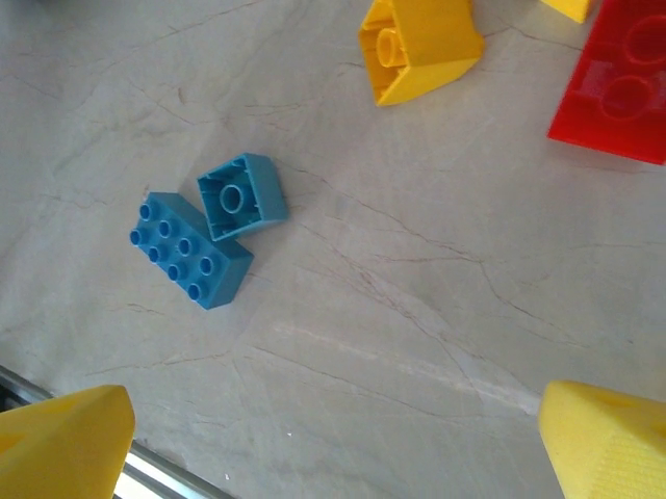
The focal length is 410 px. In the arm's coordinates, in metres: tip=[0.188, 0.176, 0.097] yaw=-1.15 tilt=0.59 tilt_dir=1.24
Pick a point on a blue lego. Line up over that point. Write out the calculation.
Blue lego: at (209, 269)
Spot straight below the gripper: (426, 321)
Offset right in the image: about -0.100 m
Offset up in the image: about 0.019 m
Image right, in the arm's axes = (cos(yaw), sin(yaw)) = (cos(-1.15), sin(-1.15)) = (0.408, -0.913)
Image up, in the arm's axes = (-sin(yaw), cos(yaw)) = (0.913, 0.408)
Move = offset right * image right + offset up * image up = -0.100 * (0.408, -0.913) + 0.019 * (0.913, 0.408) = (-0.023, 0.099) m
Goal = tip + move = (0.188, 0.176) + (-0.023, 0.099) = (0.165, 0.275) m
Length of the move = sqrt((-0.023)^2 + 0.099^2) = 0.102 m
Lined up already (within 0.02 m)? 0.102 >= 0.02, so no
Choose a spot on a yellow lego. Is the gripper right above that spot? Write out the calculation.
Yellow lego: at (419, 44)
Spot straight below the gripper: (426, 321)
Offset right in the image: about 0.005 m
Offset up in the image: about 0.101 m
Image right, in the arm's axes = (cos(yaw), sin(yaw)) = (cos(-1.15), sin(-1.15)) = (0.408, -0.913)
Image up, in the arm's axes = (-sin(yaw), cos(yaw)) = (0.913, 0.408)
Move = offset right * image right + offset up * image up = 0.005 * (0.408, -0.913) + 0.101 * (0.913, 0.408) = (0.094, 0.037) m
Goal = tip + move = (0.188, 0.176) + (0.094, 0.037) = (0.282, 0.213) m
Length of the move = sqrt(0.094^2 + 0.037^2) = 0.101 m
Lined up (within 0.02 m)? 0.101 >= 0.02, so no
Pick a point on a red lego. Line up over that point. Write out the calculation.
Red lego: at (611, 111)
Spot straight below the gripper: (426, 321)
Offset right in the image: about 0.060 m
Offset up in the image: about 0.073 m
Image right, in the arm's axes = (cos(yaw), sin(yaw)) = (cos(-1.15), sin(-1.15)) = (0.408, -0.913)
Image up, in the arm's axes = (-sin(yaw), cos(yaw)) = (0.913, 0.408)
Move = offset right * image right + offset up * image up = 0.060 * (0.408, -0.913) + 0.073 * (0.913, 0.408) = (0.091, -0.025) m
Goal = tip + move = (0.188, 0.176) + (0.091, -0.025) = (0.279, 0.151) m
Length of the move = sqrt(0.091^2 + (-0.025)^2) = 0.094 m
Lined up already (within 0.02 m)? 0.094 >= 0.02, so no
